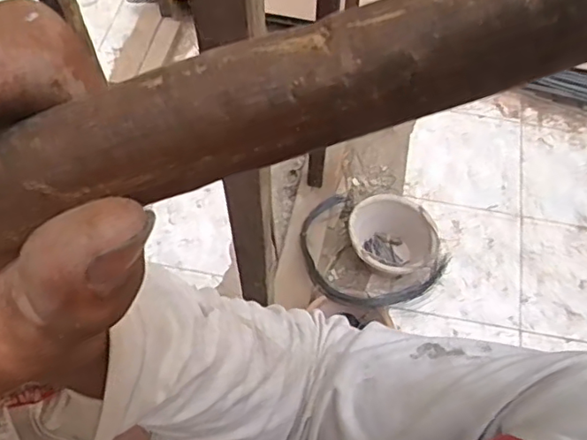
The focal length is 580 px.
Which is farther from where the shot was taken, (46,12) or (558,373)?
(558,373)

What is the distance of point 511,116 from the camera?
2055 mm

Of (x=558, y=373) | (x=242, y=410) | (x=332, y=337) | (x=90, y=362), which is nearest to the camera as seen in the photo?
(x=90, y=362)

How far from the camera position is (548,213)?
187.4 cm

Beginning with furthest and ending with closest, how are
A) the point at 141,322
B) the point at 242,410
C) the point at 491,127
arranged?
the point at 491,127
the point at 242,410
the point at 141,322

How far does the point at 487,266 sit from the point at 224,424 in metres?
1.582

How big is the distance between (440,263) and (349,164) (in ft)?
1.490

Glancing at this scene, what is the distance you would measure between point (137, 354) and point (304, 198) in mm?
1556

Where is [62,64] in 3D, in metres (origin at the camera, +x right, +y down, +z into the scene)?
(-0.046, -0.031, 0.117)

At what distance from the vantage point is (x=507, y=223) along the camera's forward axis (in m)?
1.818

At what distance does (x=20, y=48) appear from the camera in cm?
11.0

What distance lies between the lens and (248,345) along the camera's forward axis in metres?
0.317

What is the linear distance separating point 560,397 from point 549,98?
6.499ft

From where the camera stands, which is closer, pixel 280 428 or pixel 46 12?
pixel 46 12

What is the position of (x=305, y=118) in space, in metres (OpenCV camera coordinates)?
(0.002, -0.018, 0.101)

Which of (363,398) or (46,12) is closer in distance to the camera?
(46,12)

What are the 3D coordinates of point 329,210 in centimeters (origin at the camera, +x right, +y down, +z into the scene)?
(11.4, -2.9, 181.7)

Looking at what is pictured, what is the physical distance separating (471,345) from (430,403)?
1.91 inches

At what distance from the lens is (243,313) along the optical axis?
12.98 inches

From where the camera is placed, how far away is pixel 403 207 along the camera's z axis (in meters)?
1.690

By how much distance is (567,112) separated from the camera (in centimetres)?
199.8

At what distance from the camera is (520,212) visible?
186.2cm

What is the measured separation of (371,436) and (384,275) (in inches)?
54.59
